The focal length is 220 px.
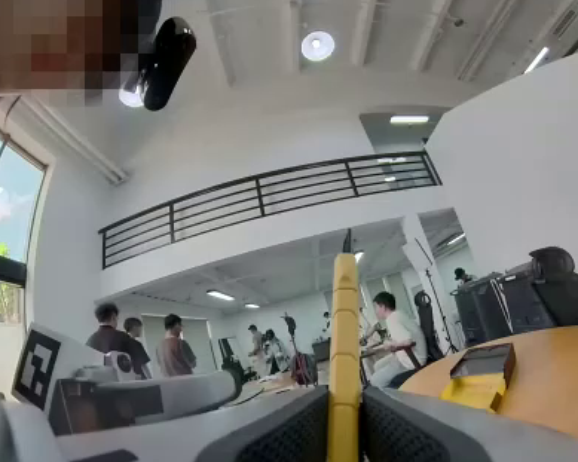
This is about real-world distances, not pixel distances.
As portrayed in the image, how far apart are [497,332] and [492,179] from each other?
207.2cm

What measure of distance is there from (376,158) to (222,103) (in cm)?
346.3

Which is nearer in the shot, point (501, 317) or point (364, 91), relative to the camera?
point (501, 317)

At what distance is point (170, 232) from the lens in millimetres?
3898

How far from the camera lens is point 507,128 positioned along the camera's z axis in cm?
190.0

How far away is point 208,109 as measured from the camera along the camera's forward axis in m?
4.841

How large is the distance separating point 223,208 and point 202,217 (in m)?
0.387

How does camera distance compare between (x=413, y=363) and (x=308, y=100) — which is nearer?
(x=413, y=363)

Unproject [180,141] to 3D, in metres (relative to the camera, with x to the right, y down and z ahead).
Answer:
(-2.257, -1.868, 4.656)

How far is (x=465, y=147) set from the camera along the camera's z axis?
8.878 feet

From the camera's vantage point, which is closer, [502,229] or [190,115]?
[502,229]

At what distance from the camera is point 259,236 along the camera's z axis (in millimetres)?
3494

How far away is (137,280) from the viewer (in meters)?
3.576

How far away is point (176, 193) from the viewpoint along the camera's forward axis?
4.181 m

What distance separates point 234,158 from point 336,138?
75.89 inches

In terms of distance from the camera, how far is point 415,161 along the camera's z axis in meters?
3.903

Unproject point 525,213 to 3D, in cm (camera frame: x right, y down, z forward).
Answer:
(276.5, -39.6, 181.9)
